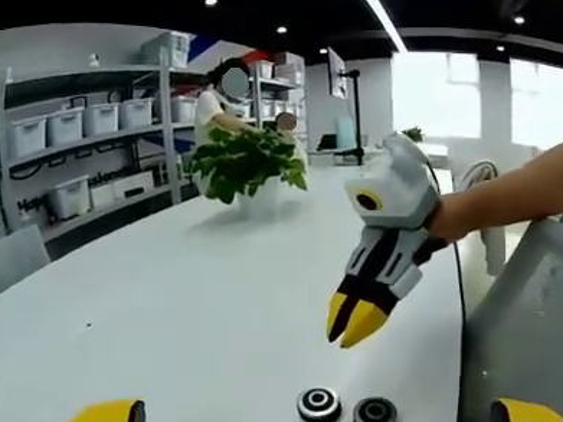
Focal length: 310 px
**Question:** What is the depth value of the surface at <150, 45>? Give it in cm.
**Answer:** I'd say 250 centimetres.

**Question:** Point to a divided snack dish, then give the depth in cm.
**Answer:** This image doesn't seem to have a divided snack dish in it.

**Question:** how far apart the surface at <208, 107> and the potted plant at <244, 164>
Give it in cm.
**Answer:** Roughly 87 centimetres.

